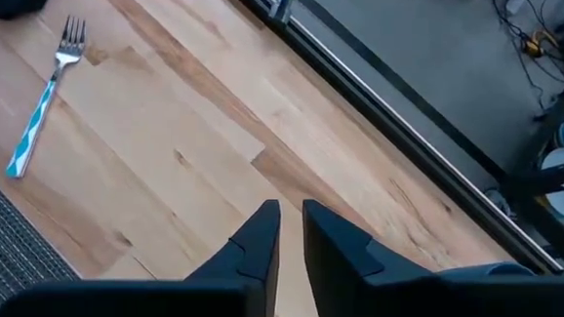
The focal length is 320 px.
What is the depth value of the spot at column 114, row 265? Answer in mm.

280

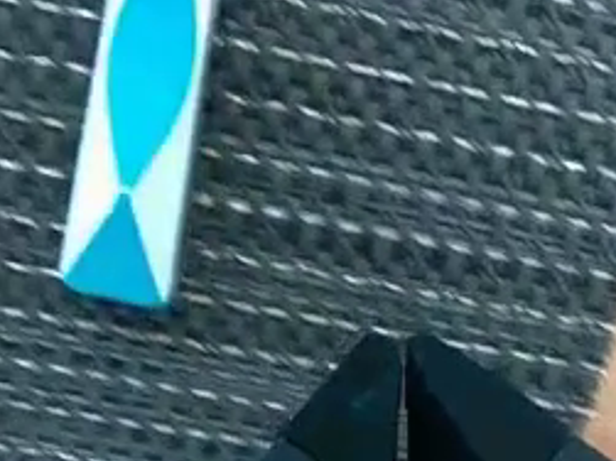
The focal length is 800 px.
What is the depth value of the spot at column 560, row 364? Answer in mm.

131

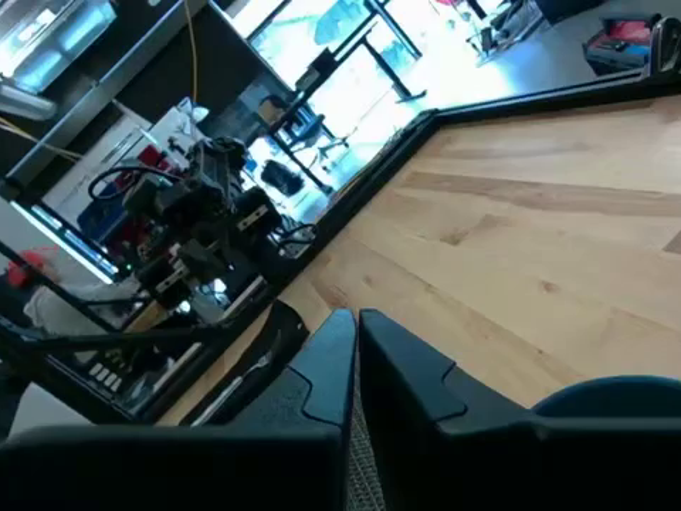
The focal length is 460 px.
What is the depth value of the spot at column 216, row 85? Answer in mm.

4302

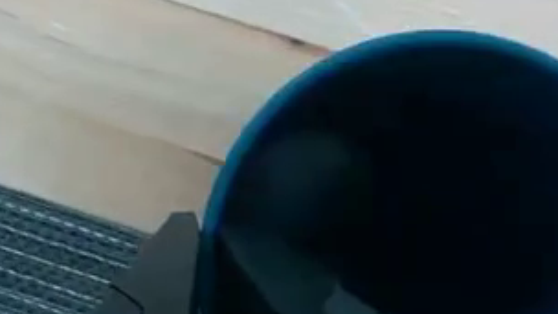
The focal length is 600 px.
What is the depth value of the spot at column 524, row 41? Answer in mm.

220

